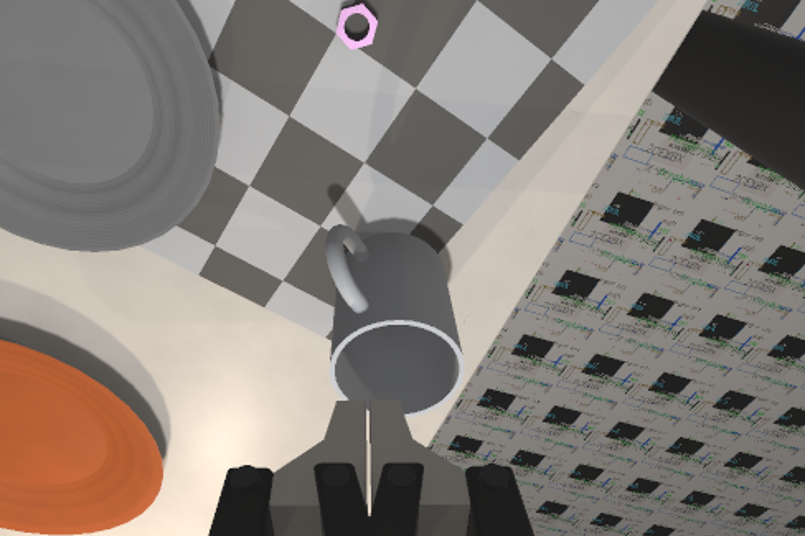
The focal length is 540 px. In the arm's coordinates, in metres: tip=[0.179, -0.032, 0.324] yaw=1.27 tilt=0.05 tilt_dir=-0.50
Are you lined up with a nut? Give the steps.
Nut: at (347, 35)
Going straight down, the gripper lands at: (366, 92)
Offset right in the image ≈ -0.010 m
Offset up in the image ≈ 0.032 m
Image right, in the arm's axes = (cos(yaw), sin(yaw)) = (cos(1.27), sin(1.27)) = (0.296, 0.955)
Image up, in the arm's axes = (-sin(yaw), cos(yaw)) = (-0.955, 0.296)
Move = offset right × image right + offset up × image up = -0.010 × (0.296, 0.955) + 0.032 × (-0.955, 0.296) = (-0.034, 0.000) m
New position = tip + move = (0.179, -0.032) + (-0.034, 0.000) = (0.145, -0.032) m
Distance to move = √((-0.034)² + 0.000²) = 0.034 m
Lined up (within 0.02 m)? 0.034 ≥ 0.02, so no
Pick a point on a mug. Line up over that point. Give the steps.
Mug: at (391, 297)
Going straight down, the gripper lands at: (366, 92)
Offset right in the image ≈ 0.012 m
Offset up in the image ≈ -0.090 m
Image right, in the arm's axes = (cos(yaw), sin(yaw)) = (cos(1.27), sin(1.27)) = (0.296, 0.955)
Image up, in the arm's axes = (-sin(yaw), cos(yaw)) = (-0.955, 0.296)
Move = offset right × image right + offset up × image up = 0.012 × (0.296, 0.955) + (-0.090) × (-0.955, 0.296) = (0.090, -0.015) m
New position = tip + move = (0.179, -0.032) + (0.090, -0.015) = (0.269, -0.047) m
Distance to move = √(0.090² + (-0.015)²) = 0.091 m
Lined up already (within 0.02 m)? 0.091 ≥ 0.02, so no
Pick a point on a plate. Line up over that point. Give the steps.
Plate: at (33, 70)
Going straight down, the gripper lands at: (366, 92)
Offset right in the image ≈ -0.183 m
Offset up in the image ≈ 0.019 m
Image right, in the arm's axes = (cos(yaw), sin(yaw)) = (cos(1.27), sin(1.27)) = (0.296, 0.955)
Image up, in the arm's axes = (-sin(yaw), cos(yaw)) = (-0.955, 0.296)
Move = offset right × image right + offset up × image up = -0.183 × (0.296, 0.955) + 0.019 × (-0.955, 0.296) = (-0.072, -0.169) m
New position = tip + move = (0.179, -0.032) + (-0.072, -0.169) = (0.107, -0.201) m
Distance to move = √((-0.072)² + (-0.169)²) = 0.184 m
Lined up already (within 0.02 m)? 0.184 ≥ 0.02, so no
